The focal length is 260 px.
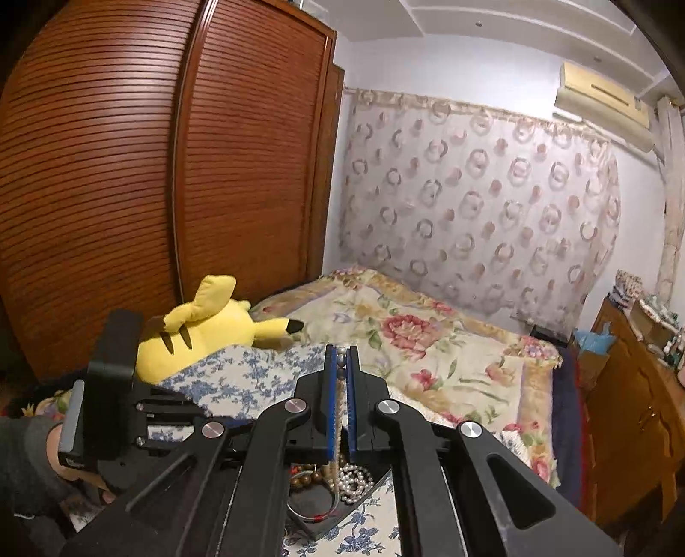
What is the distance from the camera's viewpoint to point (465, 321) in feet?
4.018

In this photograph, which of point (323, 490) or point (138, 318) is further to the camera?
point (323, 490)

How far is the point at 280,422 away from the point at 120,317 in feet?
0.489

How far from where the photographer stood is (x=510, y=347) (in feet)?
3.424

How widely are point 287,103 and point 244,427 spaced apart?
122.2 cm

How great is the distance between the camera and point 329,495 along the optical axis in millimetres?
255

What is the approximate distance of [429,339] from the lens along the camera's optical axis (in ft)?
3.569

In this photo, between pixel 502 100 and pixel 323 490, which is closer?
pixel 323 490

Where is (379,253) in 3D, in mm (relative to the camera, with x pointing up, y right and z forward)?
(310, 326, 2224)

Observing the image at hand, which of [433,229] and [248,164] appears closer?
[248,164]

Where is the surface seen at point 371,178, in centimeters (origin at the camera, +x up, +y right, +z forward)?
(91.8, 24.9, 204.5)

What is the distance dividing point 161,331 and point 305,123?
1071 millimetres

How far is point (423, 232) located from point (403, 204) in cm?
27.3

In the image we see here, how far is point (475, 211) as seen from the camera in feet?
5.552

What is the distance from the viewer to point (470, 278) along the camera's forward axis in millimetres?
1864

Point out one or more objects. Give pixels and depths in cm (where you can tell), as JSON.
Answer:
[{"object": "white pearl strand", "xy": [355, 477]}, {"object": "thin metal bangle", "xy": [317, 507]}, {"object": "grey sleeve", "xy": [29, 462]}, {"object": "wooden wardrobe", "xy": [129, 172], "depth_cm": 55.2}]

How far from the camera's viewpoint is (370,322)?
115.5 cm

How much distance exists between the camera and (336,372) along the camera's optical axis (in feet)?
0.336
